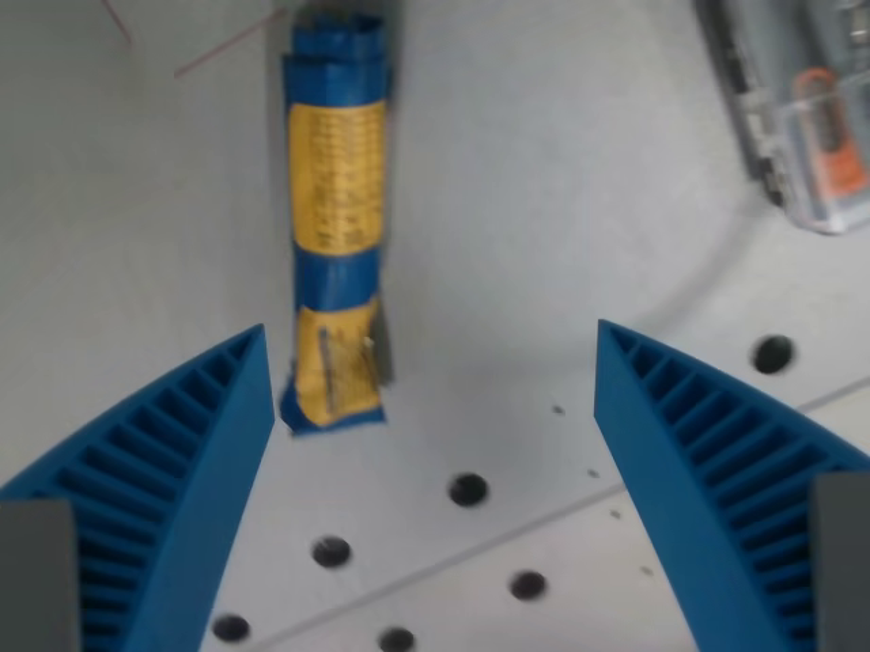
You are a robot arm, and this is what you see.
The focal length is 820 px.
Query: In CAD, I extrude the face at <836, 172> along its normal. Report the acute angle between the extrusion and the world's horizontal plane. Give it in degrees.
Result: 86
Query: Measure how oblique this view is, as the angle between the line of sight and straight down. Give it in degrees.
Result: 25
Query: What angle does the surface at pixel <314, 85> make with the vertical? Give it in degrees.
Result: 55
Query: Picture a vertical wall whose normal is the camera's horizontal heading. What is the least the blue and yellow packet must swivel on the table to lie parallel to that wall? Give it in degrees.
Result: 88
